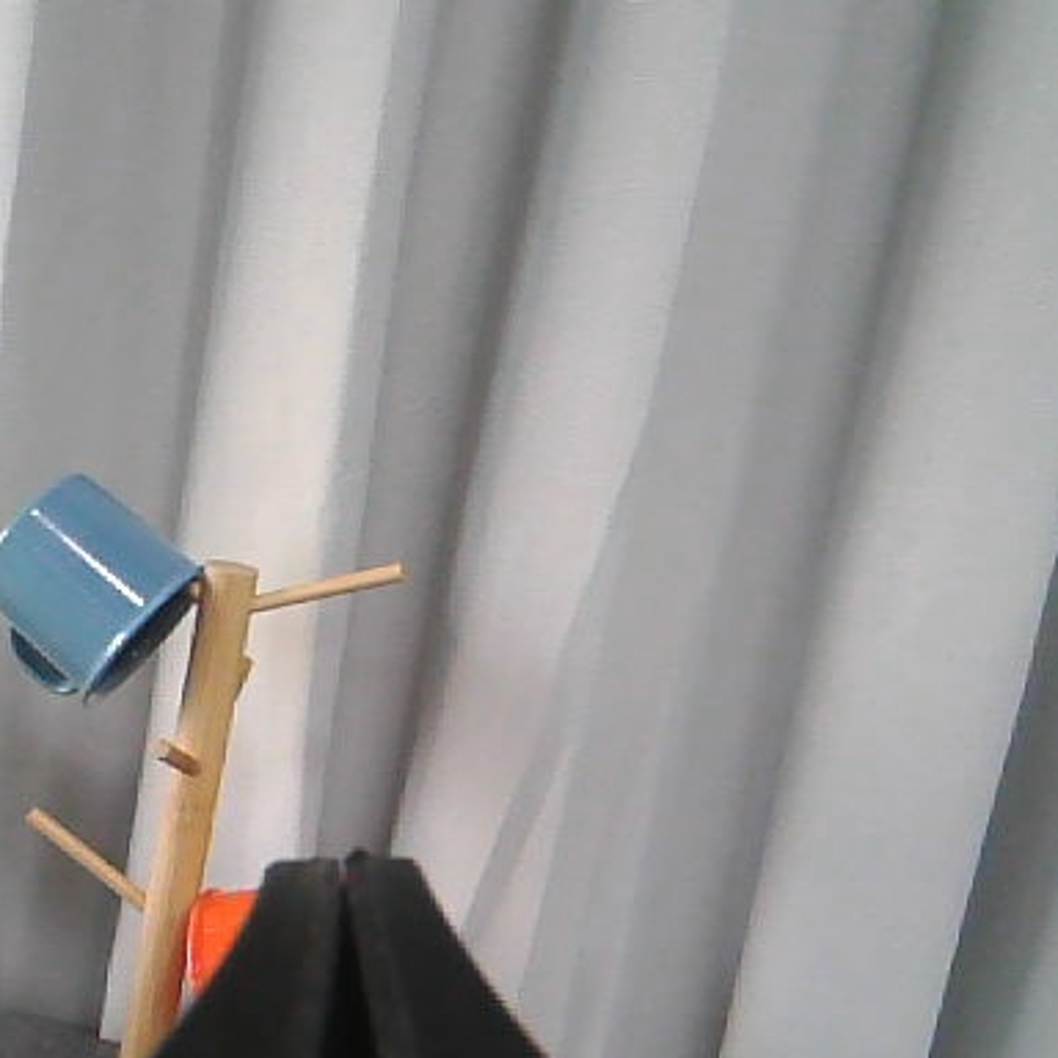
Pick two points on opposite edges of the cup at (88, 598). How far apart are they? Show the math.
Physical size ≈ 7.6 cm
Opposite edges: (3, 531), (152, 649)
Size in pixels = √((152 − 3)² + (649 − 531)²) = 190 px
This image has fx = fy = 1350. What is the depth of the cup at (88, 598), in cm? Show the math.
Distance = focal length × physical size / size in pixels = 1350 × 7.6 / 190 = 54.0 cm
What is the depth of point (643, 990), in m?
0.694
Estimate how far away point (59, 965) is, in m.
0.748
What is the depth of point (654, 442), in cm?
60.2
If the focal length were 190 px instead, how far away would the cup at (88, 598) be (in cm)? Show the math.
Distance = focal length × physical size / size in pixels = 190 × 7.6 / 190 = 7.6 cm
